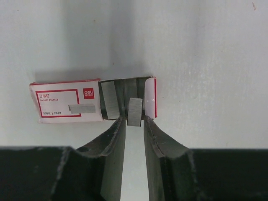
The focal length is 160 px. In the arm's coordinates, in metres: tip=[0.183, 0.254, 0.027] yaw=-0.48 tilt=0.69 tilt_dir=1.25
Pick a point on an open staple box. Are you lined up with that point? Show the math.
Open staple box: at (67, 102)
Spot straight below the gripper: (135, 118)
Error right in the image ≈ -0.065 m
Error up in the image ≈ 0.015 m
Image right, in the arm's axes = (cos(yaw), sin(yaw)) = (cos(-0.48), sin(-0.48)) = (0.887, -0.462)
Image up, in the arm's axes = (-sin(yaw), cos(yaw)) = (0.462, 0.887)
Move = error right × image right + error up × image up = -0.065 × (0.887, -0.462) + 0.015 × (0.462, 0.887) = (-0.051, 0.043) m
Goal = tip + move = (0.183, 0.254) + (-0.051, 0.043) = (0.132, 0.297) m
Distance to move = √((-0.051)² + 0.043²) = 0.067 m
Lined up (within 0.02 m)? 0.067 ≥ 0.02, so no
